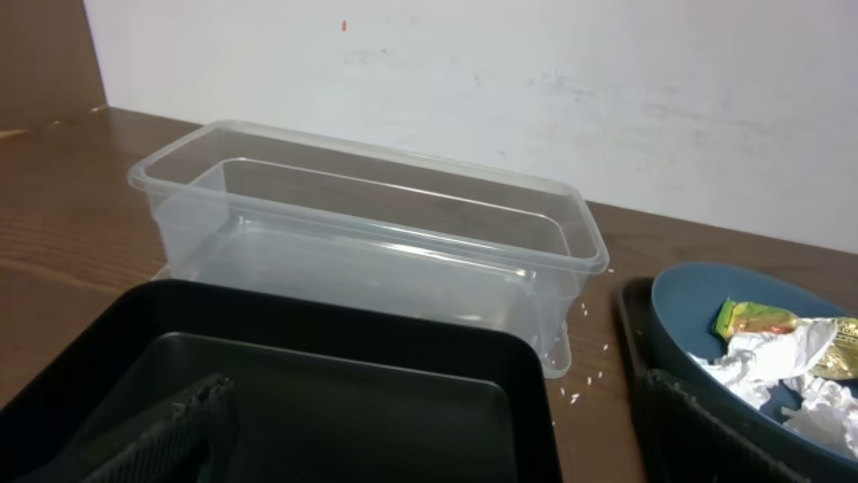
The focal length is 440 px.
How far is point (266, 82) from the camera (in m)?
0.589
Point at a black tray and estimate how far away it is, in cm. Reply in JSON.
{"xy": [385, 397], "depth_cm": 28.4}
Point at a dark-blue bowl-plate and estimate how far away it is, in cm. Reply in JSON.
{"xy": [692, 287], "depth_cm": 40.0}
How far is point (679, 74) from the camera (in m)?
0.517
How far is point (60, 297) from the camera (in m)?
0.319
